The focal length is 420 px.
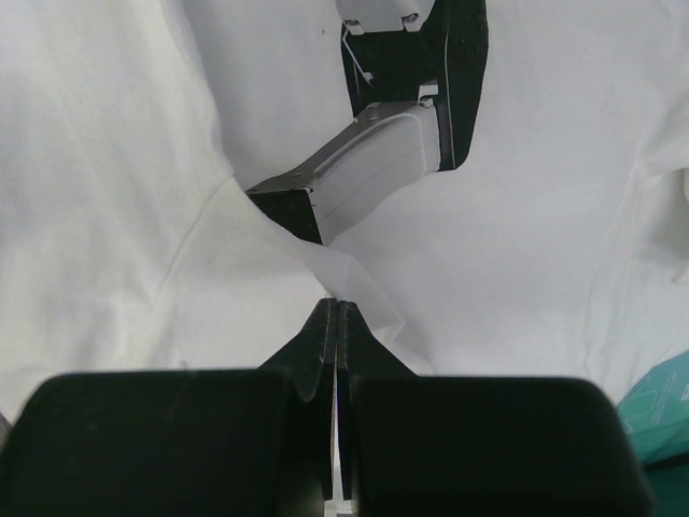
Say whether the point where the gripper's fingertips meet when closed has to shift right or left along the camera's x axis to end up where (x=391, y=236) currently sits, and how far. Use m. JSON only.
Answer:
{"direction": "right", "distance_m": 0.025}

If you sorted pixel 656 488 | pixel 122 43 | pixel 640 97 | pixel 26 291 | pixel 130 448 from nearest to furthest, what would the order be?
pixel 130 448 < pixel 122 43 < pixel 26 291 < pixel 640 97 < pixel 656 488

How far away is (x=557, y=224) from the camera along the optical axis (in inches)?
8.88

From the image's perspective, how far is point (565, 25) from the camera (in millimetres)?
181

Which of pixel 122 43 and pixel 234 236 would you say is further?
pixel 234 236

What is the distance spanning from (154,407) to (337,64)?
6.24 inches

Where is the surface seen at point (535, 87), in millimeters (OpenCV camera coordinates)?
(86, -77, 190)

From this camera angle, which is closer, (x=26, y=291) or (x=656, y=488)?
(x=26, y=291)

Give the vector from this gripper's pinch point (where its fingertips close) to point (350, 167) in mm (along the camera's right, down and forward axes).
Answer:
(5, -57, 34)

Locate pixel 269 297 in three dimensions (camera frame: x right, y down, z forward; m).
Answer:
(-0.034, 0.018, 0.186)

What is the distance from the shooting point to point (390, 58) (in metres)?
0.17

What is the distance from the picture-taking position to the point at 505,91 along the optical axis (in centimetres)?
18.7

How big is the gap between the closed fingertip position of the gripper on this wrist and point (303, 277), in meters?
0.04

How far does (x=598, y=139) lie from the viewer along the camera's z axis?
0.688 feet

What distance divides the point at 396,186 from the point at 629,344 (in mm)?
216

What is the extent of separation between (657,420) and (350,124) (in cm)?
35.6

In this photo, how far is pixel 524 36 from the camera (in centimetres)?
17.9

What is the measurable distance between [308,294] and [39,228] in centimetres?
10.8

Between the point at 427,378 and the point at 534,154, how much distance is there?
0.652 feet

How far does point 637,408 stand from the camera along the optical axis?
1.070ft

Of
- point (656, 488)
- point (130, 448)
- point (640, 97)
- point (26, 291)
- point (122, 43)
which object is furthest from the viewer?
point (656, 488)

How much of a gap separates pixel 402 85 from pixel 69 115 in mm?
126

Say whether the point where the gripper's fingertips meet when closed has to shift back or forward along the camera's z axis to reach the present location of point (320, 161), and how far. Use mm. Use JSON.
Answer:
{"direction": "forward", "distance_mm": 28}

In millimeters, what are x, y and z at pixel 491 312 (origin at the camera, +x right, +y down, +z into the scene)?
(83, 31, 241)

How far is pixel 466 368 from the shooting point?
0.837ft

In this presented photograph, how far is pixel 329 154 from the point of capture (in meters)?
0.18

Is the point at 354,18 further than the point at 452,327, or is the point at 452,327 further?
the point at 452,327
